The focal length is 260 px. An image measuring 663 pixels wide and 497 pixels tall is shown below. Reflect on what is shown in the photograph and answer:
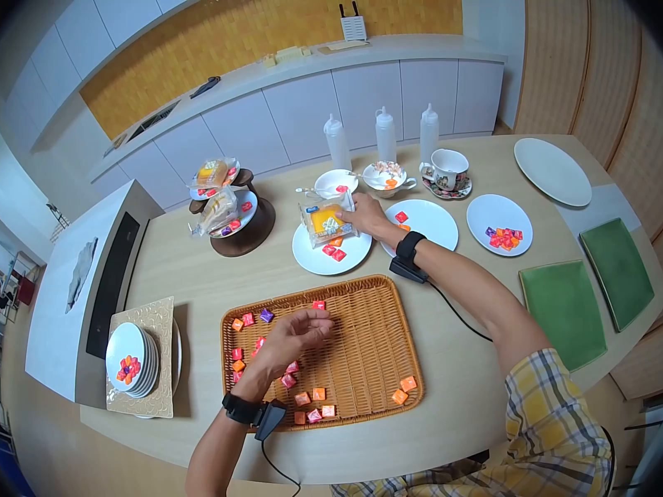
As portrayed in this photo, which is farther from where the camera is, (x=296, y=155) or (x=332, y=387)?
(x=296, y=155)

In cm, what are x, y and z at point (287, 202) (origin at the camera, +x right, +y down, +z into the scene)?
(-12.2, -12.5, 68.9)

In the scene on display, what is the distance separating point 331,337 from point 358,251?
7.24 inches

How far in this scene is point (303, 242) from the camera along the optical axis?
56.4cm

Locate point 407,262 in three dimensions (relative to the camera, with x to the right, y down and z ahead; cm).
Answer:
(12.1, 2.2, 39.4)

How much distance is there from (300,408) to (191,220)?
0.69m

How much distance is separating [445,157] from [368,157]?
234 mm

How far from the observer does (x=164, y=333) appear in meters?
0.48

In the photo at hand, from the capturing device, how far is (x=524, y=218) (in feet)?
1.56

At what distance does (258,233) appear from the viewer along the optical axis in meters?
0.62

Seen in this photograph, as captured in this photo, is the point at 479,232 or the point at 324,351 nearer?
the point at 324,351

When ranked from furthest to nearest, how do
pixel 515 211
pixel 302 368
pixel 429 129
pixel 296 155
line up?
pixel 296 155 → pixel 429 129 → pixel 515 211 → pixel 302 368

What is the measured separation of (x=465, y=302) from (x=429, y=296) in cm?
12.9

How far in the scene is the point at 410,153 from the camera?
66.9cm

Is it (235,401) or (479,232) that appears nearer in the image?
(235,401)

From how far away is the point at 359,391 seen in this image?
15.23 inches

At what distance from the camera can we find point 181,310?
0.55m

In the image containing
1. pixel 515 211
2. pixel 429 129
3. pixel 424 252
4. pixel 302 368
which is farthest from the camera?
pixel 429 129

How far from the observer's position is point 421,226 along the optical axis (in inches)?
20.57

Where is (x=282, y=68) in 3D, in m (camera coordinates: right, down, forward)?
(-0.324, -1.211, 1.382)

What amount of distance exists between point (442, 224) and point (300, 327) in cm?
35.8

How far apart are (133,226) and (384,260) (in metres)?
0.84

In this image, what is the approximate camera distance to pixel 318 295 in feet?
1.60
